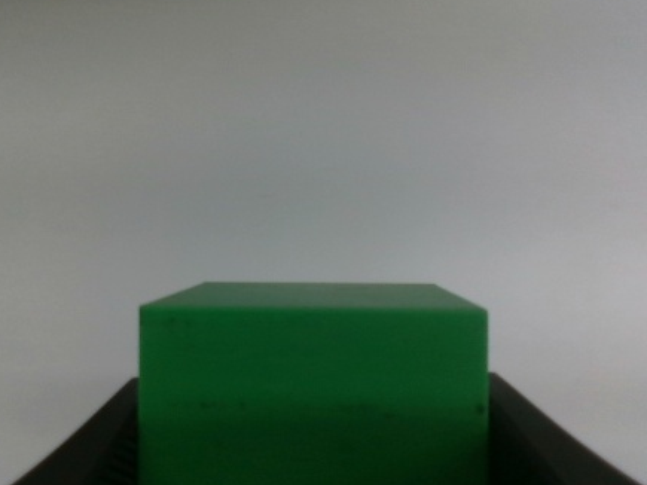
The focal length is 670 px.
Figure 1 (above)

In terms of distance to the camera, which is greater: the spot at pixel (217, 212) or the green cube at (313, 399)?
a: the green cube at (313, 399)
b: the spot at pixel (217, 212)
b: the spot at pixel (217, 212)
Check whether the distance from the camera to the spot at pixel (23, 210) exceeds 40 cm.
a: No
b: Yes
a: No
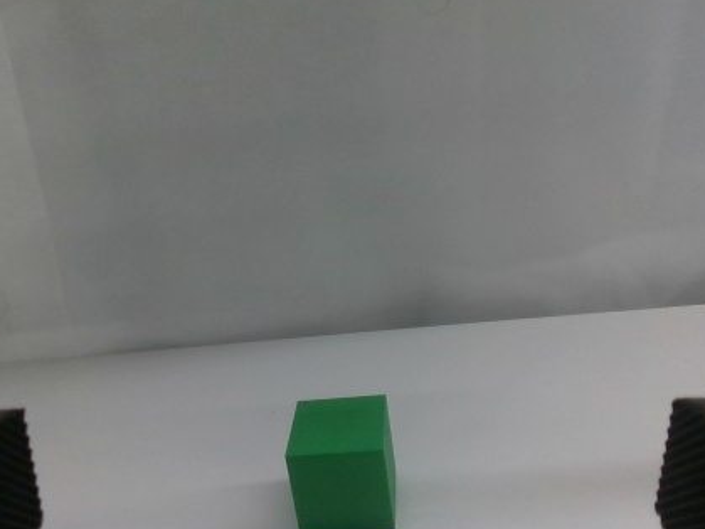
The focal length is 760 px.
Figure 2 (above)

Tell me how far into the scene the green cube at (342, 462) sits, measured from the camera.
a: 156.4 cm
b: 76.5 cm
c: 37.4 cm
c: 37.4 cm
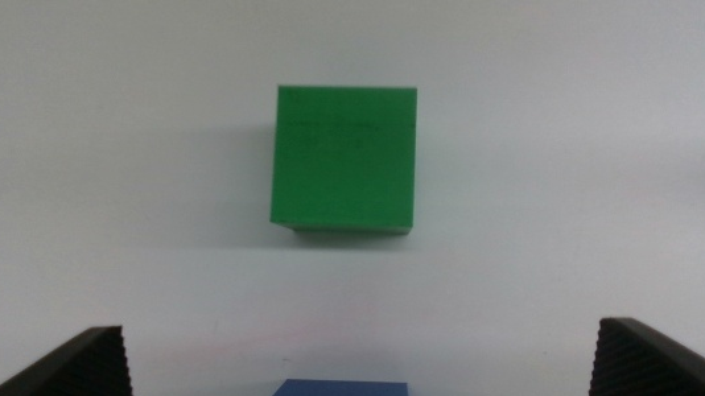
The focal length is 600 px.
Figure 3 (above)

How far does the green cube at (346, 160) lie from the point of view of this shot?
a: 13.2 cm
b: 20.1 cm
b: 20.1 cm
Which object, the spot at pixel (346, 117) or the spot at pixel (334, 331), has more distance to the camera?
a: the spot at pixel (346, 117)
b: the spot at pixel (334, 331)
b: the spot at pixel (334, 331)
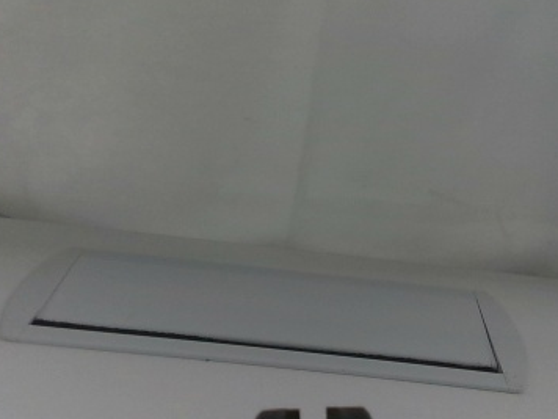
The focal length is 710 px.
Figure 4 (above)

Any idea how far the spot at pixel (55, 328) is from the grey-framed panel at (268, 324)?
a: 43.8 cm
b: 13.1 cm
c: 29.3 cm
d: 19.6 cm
b: 13.1 cm
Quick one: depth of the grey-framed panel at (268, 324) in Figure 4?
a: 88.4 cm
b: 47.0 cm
b: 47.0 cm
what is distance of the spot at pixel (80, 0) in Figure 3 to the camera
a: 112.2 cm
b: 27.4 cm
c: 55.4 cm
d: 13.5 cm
b: 27.4 cm
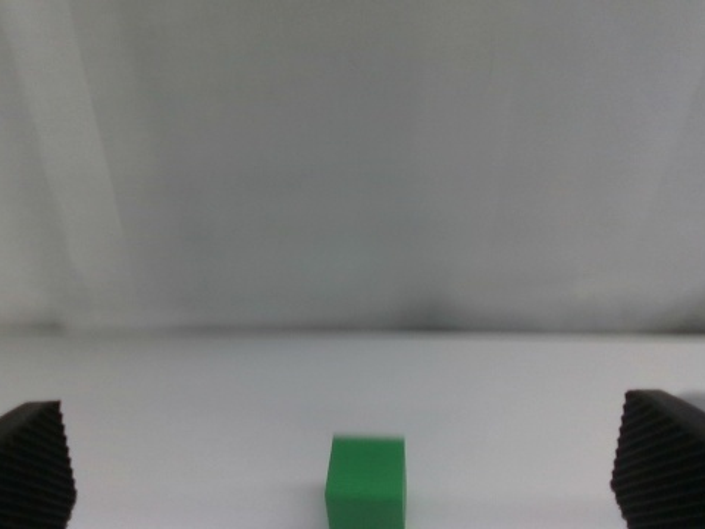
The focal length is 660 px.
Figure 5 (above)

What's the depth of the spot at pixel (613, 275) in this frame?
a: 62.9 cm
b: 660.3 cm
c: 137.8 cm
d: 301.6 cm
a: 62.9 cm
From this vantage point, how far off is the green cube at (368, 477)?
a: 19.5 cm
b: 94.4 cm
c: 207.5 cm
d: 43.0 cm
d: 43.0 cm
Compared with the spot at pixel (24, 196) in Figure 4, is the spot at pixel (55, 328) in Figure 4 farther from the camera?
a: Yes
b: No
b: No
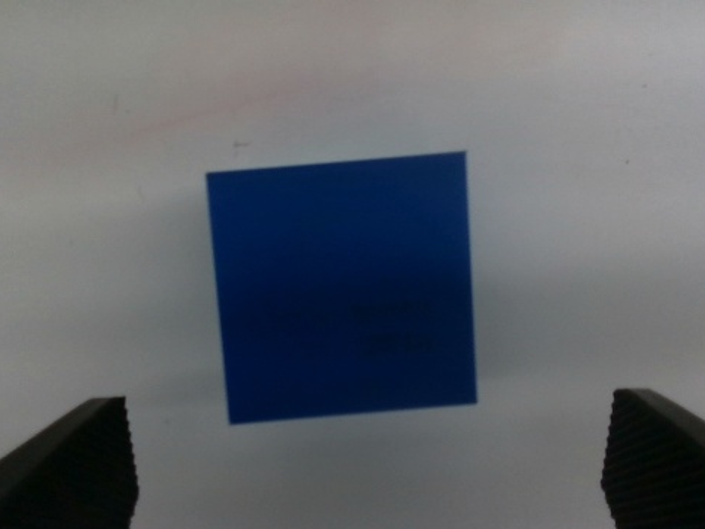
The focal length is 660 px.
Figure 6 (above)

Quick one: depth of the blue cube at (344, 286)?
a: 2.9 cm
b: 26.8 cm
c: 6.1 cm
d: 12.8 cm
d: 12.8 cm
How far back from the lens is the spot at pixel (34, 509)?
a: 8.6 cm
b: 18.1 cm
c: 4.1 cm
a: 8.6 cm
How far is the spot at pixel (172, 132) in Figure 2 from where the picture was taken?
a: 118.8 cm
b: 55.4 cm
b: 55.4 cm
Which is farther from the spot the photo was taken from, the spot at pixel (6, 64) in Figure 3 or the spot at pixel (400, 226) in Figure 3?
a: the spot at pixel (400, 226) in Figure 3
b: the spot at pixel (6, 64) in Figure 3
b: the spot at pixel (6, 64) in Figure 3
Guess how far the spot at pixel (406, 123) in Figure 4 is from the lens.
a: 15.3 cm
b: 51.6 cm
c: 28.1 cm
b: 51.6 cm
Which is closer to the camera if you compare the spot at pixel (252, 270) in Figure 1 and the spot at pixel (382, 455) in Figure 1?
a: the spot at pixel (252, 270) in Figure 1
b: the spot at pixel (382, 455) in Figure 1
b: the spot at pixel (382, 455) in Figure 1
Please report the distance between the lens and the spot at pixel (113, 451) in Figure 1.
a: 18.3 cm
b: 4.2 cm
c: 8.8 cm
c: 8.8 cm
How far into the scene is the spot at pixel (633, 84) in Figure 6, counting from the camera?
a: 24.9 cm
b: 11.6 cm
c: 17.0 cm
c: 17.0 cm
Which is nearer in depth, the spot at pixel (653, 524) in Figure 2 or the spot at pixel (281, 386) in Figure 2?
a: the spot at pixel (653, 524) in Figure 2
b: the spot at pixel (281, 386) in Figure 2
a: the spot at pixel (653, 524) in Figure 2
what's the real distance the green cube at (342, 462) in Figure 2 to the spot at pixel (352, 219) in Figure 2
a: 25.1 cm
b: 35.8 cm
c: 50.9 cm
a: 25.1 cm
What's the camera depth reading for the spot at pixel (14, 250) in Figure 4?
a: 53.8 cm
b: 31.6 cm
a: 53.8 cm
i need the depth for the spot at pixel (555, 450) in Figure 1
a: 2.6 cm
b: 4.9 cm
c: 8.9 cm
c: 8.9 cm
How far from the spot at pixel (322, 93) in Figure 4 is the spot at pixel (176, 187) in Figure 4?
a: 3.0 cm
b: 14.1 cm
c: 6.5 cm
b: 14.1 cm
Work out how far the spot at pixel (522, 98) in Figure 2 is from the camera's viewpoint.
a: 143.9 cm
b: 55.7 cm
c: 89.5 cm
b: 55.7 cm
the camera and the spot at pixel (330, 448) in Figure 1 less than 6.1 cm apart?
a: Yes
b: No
b: No
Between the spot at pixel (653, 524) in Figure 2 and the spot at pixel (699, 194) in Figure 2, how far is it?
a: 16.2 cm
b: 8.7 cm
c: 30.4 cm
c: 30.4 cm
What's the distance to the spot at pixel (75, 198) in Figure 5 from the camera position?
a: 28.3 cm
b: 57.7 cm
b: 57.7 cm
